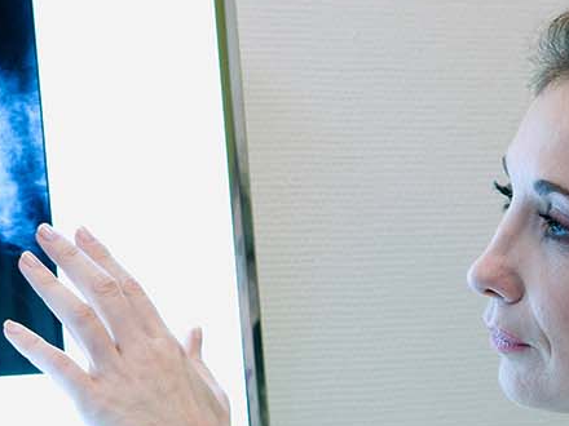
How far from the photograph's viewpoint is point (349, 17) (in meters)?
1.79

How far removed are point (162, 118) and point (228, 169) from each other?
72mm

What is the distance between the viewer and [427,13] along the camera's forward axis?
1.84 m

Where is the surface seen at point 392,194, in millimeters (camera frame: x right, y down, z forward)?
(109, -19, 1795)

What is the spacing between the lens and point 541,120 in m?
1.41

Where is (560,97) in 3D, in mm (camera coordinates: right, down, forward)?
(219, -92, 1409)

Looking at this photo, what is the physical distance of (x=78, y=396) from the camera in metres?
1.39

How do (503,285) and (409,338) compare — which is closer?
(503,285)

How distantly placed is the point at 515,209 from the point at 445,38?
0.46m

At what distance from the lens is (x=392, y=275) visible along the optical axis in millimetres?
1787

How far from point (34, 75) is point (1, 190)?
10 cm

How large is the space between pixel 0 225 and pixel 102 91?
0.14 m

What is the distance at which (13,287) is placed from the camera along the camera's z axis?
1419 mm

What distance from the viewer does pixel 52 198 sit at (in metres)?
1.43

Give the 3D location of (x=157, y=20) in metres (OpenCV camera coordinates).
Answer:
(-0.11, -0.16, 1.51)

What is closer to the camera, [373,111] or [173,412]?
[173,412]

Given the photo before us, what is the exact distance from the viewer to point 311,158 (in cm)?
176

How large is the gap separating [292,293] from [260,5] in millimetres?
282

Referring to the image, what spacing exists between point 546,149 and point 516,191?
0.05m

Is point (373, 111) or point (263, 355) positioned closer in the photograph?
point (263, 355)

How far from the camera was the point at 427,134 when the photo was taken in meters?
1.82
